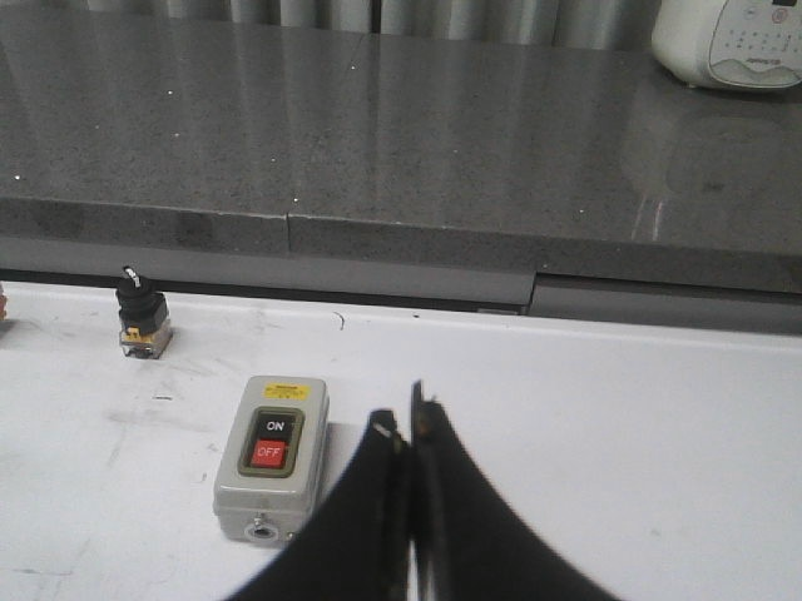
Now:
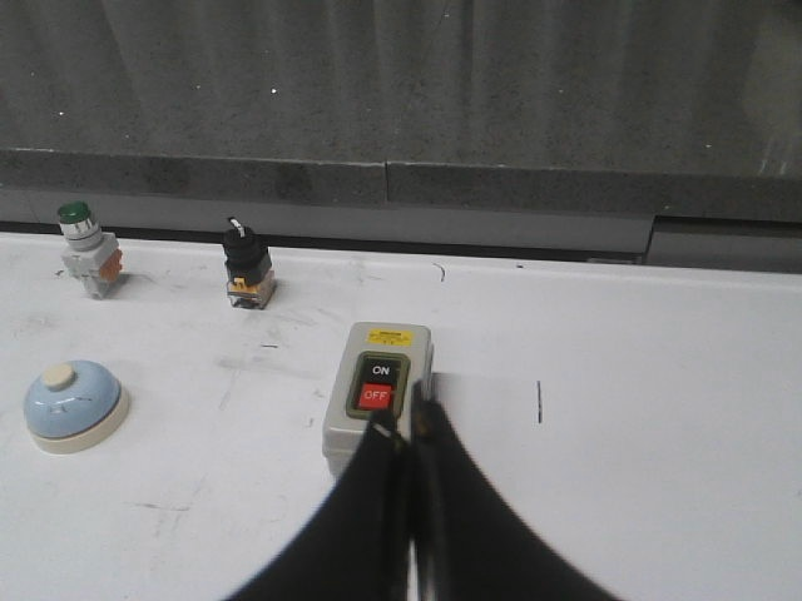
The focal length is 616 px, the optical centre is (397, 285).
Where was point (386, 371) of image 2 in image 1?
[280, 426]
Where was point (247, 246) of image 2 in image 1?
[142, 295]
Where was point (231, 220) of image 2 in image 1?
[126, 270]
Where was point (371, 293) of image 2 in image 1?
[271, 342]
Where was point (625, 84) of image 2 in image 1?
[513, 147]
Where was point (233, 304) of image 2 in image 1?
[126, 354]
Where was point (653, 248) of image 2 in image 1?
[535, 301]
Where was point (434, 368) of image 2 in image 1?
[330, 420]
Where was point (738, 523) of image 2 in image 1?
[601, 563]
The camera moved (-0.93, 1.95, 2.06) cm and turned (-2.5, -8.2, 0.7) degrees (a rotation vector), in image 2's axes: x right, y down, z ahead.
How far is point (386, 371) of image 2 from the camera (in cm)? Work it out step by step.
Same point in image 1: (280, 426)
Lens distortion: small
With the camera's turn undone = (280, 426) rotated by (2.5, 8.2, -0.7) degrees = (372, 397)
Parallax in y = 397 − 371 = 26 px
Pixels from centre = 397 − 285 = 112 px
Depth = (focal length × move down − pixels from centre × move ahead) / parallax = (616 × 1.95 − 112 × 2.06) / 26 = (1201.2 − 230.72) / 26 = 970.48 / 26 = 37.3 cm
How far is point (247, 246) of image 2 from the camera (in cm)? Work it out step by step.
Same point in image 1: (142, 295)
Lens distortion: small
With the camera's turn undone = (142, 295) rotated by (2.5, 8.2, -0.7) degrees = (240, 271)
Parallax in y = 271 − 246 = 25 px
Pixels from centre = 271 − 285 = -14 px
Depth = (focal length × move down − pixels from centre × move ahead) / parallax = (616 × 1.95 − (-14) × 2.06) / 25 = (1201.2 − (-28.84)) / 25 = 1230.04 / 25 = 49.2 cm
